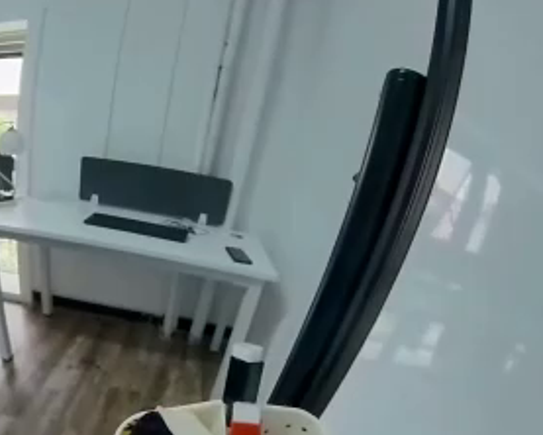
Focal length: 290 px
I'm checking: the spot at pixel (138, 77) further than 0.6 metres from the camera?

Yes.

Compute the norm of the vector from the cream plastic whiteboard box at pixel (293, 434) to the spot at pixel (263, 69). Reply in plain English.

My estimate is 1.66 metres.

Estimate the real-world distance between the spot at pixel (226, 59) and the spot at pixel (306, 338). Reply in plain English.

I'd say 1.64 metres.

What distance is the spot at pixel (169, 102) from the camera at? Reply in plain English.

Its depth is about 1.53 metres.

Estimate the distance between the camera and the cream plastic whiteboard box at pixel (293, 434). Reply in plain English.

Looks like 0.13 metres.

For this image, is the spot at pixel (185, 194) less than 0.61 metres away from the camera?

No.

